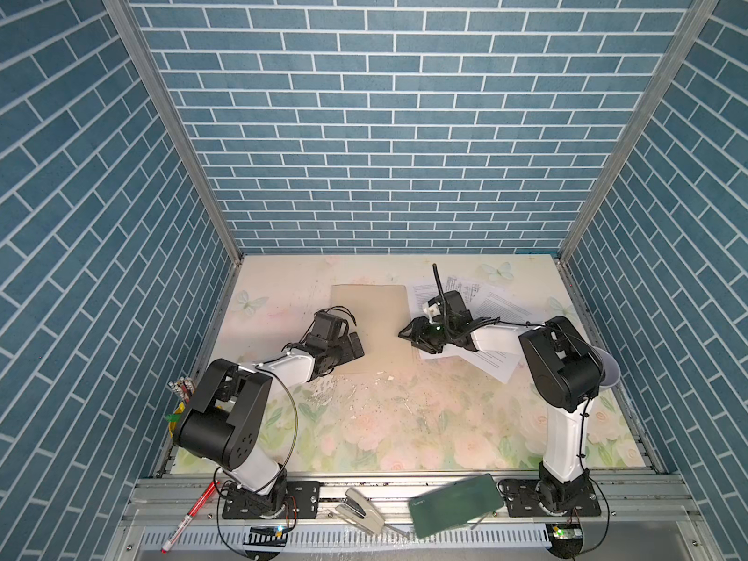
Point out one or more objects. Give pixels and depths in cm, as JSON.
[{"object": "green notebook", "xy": [443, 508], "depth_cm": 73.8}, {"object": "grey stapler", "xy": [356, 507], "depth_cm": 72.4}]
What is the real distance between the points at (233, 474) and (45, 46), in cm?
76.3
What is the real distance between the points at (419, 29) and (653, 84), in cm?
58.4
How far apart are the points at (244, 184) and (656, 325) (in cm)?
119.5
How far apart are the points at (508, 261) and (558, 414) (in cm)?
74.5
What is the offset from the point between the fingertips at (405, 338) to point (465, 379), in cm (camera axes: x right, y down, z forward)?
16.3, 10.5, -4.7
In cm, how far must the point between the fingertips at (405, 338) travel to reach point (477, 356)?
21.1
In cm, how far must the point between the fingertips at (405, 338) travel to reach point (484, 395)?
26.1
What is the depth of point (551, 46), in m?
0.784
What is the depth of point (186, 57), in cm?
79.9
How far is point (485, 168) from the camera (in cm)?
101.8
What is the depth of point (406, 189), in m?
1.068
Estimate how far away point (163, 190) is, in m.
0.877
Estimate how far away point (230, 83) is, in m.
0.839
